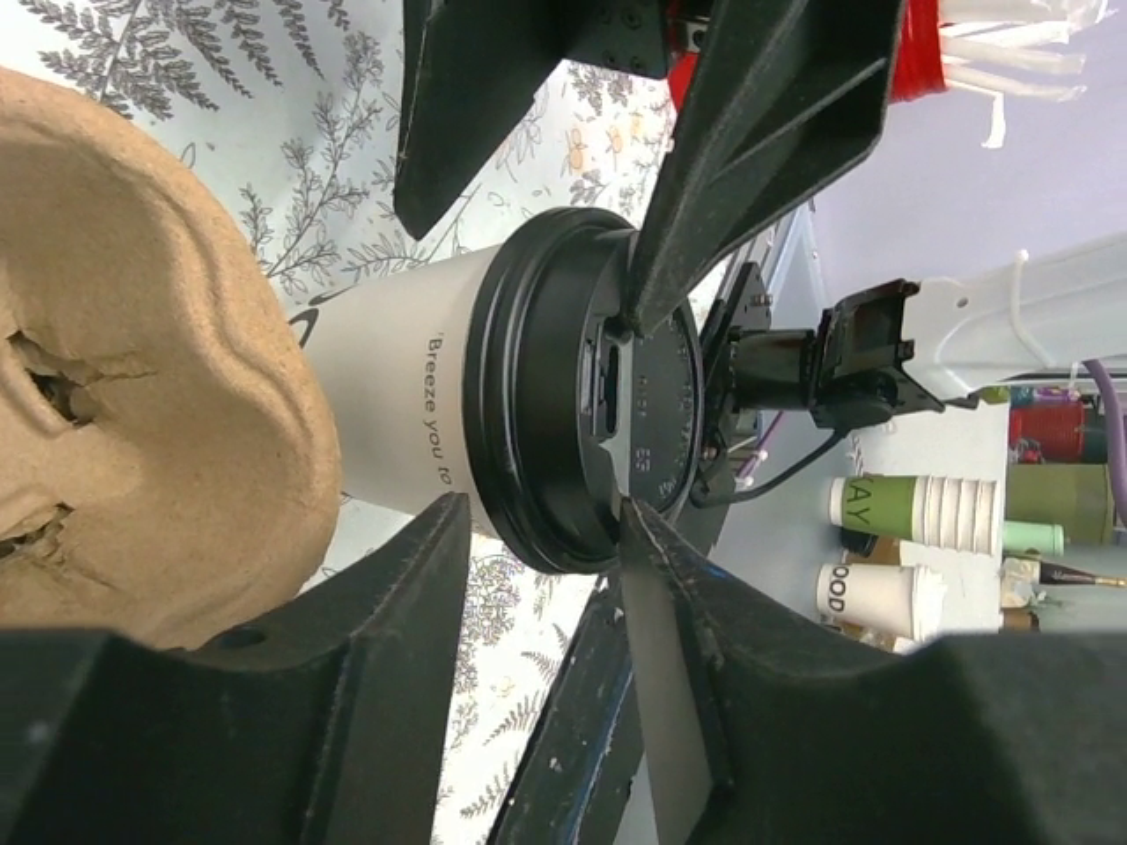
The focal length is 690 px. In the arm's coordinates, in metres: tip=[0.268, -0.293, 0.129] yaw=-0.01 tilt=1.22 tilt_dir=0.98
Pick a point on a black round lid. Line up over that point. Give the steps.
Black round lid: pixel (581, 409)
Going straight down, the gripper lands at: (543, 512)
Gap right in the picture ≈ -0.002 m
Gap up in the picture ≈ 0.021 m
Picture right, in the arm's axes = (cos(yaw), sin(yaw)) = (cos(-0.01), sin(-0.01)) = (1.000, -0.010)
Picture up, in the arm's axes = (-sin(yaw), cos(yaw)) = (0.010, 1.000)
Move = gap right * picture right + gap up * picture up = -0.002 * (1.000, -0.010) + 0.021 * (0.010, 1.000) = (-0.002, 0.021) m
Goal = tip + move = (0.268, -0.293) + (-0.002, 0.021) = (0.266, -0.272) m
Length of the move = sqrt((-0.002)^2 + 0.021^2) = 0.021 m
Lined up before moving (within 0.02 m)? 0.021 >= 0.02, so no
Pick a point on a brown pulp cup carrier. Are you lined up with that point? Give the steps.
Brown pulp cup carrier: pixel (169, 456)
Going straight down, the gripper lands at: (543, 512)
Gap right in the picture ≈ -0.047 m
Gap up in the picture ≈ 0.011 m
Picture right, in the arm's axes = (cos(yaw), sin(yaw)) = (cos(-0.01), sin(-0.01)) = (1.000, -0.010)
Picture up, in the arm's axes = (-sin(yaw), cos(yaw)) = (0.010, 1.000)
Move = gap right * picture right + gap up * picture up = -0.047 * (1.000, -0.010) + 0.011 * (0.010, 1.000) = (-0.047, 0.011) m
Goal = tip + move = (0.268, -0.293) + (-0.047, 0.011) = (0.221, -0.282) m
Length of the move = sqrt((-0.047)^2 + 0.011^2) = 0.048 m
Lined up (within 0.02 m)? 0.048 >= 0.02, so no
